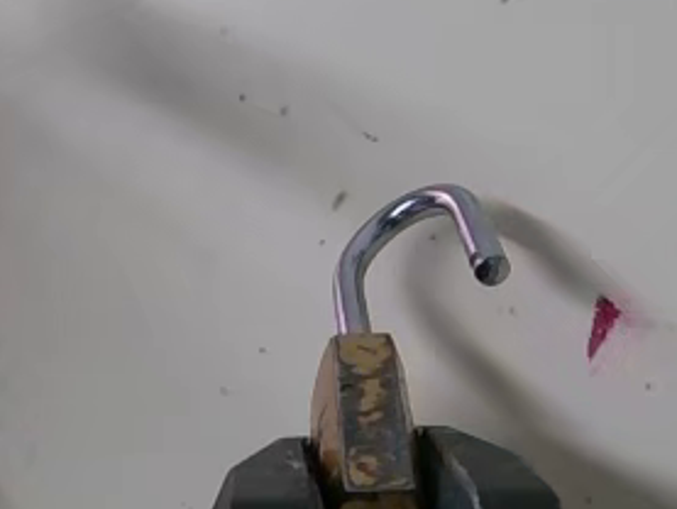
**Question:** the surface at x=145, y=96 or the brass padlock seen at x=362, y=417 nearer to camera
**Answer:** the brass padlock seen at x=362, y=417

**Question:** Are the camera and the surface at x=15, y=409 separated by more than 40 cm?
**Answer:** no

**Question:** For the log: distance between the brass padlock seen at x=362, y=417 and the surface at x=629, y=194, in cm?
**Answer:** 3.8 cm

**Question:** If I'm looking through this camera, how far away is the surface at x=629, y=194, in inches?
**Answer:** 4.2 in

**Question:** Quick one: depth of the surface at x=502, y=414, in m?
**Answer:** 0.106 m

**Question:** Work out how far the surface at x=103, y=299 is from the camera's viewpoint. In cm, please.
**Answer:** 15.0 cm

